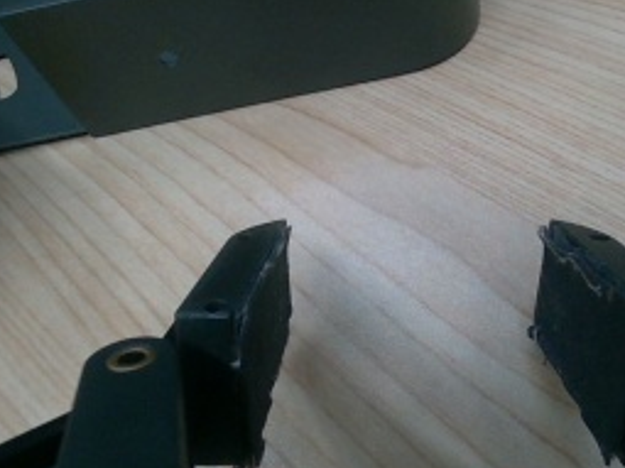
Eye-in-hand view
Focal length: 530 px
* **depth order the spot at (165, 86) vs the spot at (623, 319) - farther:** The spot at (165, 86)
* **relative depth the spot at (11, 82) wrt the spot at (292, 381):** 72 mm
* **d(the spot at (623, 319), the spot at (324, 18)):** 100 mm
* **estimated 3D distance, the spot at (11, 412) to the spot at (292, 381):** 62 mm
* **the spot at (540, 214) depth estimate:** 118 mm
